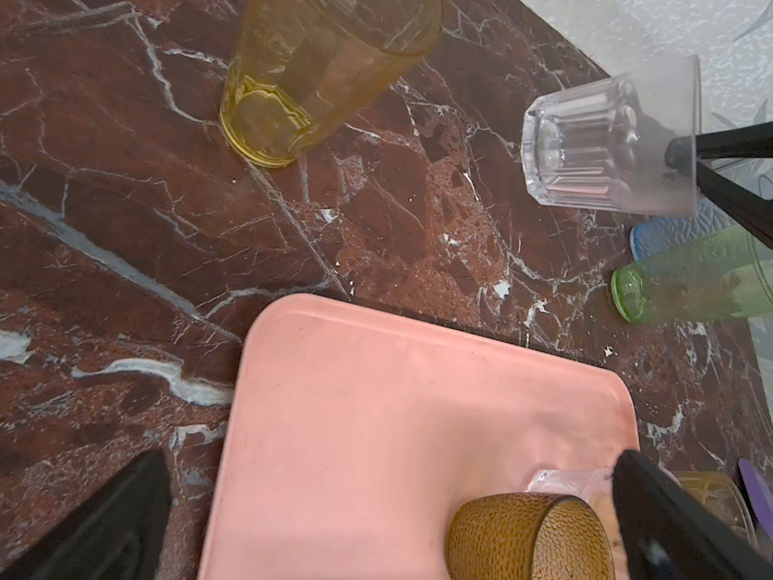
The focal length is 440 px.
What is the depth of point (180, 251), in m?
0.247
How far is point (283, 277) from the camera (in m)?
0.278
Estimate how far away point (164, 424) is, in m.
0.220
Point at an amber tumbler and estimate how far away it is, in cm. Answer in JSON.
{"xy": [530, 567], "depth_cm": 22.1}
